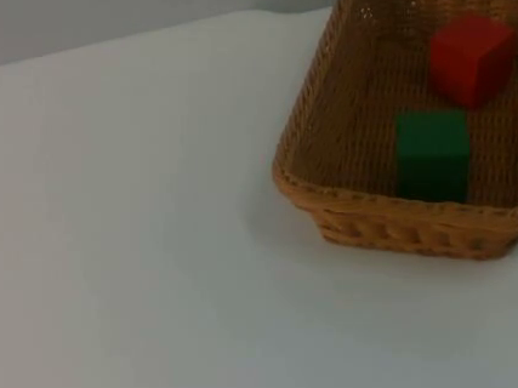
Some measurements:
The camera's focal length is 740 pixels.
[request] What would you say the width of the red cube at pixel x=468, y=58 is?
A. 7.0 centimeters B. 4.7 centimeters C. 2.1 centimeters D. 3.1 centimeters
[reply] A
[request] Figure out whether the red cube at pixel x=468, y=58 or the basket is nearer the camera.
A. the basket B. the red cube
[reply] A
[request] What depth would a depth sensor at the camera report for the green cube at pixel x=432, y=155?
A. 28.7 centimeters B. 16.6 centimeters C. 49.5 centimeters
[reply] C
